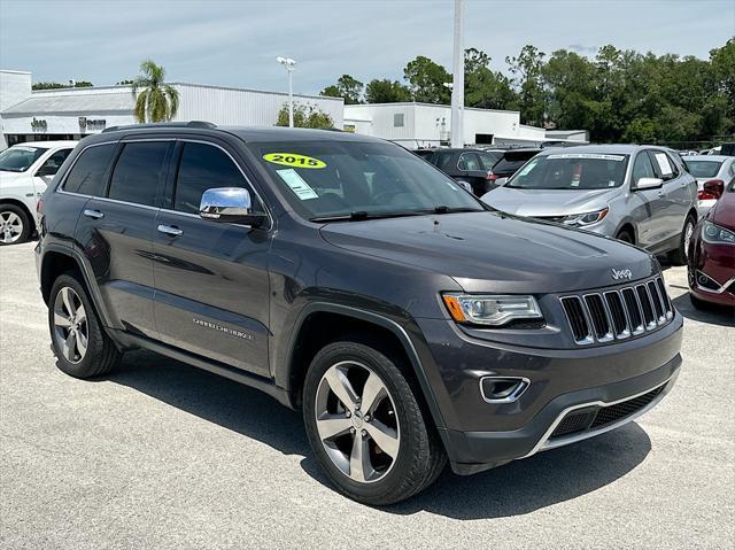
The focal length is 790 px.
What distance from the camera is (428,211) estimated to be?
4688 mm

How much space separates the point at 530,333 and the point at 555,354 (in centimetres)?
14

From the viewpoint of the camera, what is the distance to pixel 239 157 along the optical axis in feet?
15.0

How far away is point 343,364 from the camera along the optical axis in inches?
149

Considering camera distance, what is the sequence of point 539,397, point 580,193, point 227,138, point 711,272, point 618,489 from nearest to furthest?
point 539,397 → point 618,489 → point 227,138 → point 711,272 → point 580,193

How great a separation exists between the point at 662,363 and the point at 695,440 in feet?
3.52

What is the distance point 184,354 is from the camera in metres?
4.84

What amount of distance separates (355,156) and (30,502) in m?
2.64

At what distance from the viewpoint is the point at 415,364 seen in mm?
3439

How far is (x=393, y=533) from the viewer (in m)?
3.53

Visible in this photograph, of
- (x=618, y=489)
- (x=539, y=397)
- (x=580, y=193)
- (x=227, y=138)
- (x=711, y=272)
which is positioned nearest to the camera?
(x=539, y=397)

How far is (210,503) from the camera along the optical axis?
3826 mm

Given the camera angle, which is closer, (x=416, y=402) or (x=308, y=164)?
(x=416, y=402)

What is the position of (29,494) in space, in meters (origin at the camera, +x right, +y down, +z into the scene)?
(-1.69, 1.09, 3.95)

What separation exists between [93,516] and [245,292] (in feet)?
4.37

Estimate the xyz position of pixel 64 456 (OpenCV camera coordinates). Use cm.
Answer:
(-169, 101, 443)

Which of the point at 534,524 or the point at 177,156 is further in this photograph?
the point at 177,156

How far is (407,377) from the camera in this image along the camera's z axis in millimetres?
3529

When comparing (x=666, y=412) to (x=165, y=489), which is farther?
(x=666, y=412)

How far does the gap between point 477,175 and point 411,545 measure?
1074 cm

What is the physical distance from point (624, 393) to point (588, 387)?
0.87 ft

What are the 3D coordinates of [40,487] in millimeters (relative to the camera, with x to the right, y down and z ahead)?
(-1663, 1081, 4031)

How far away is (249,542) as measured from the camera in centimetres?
346
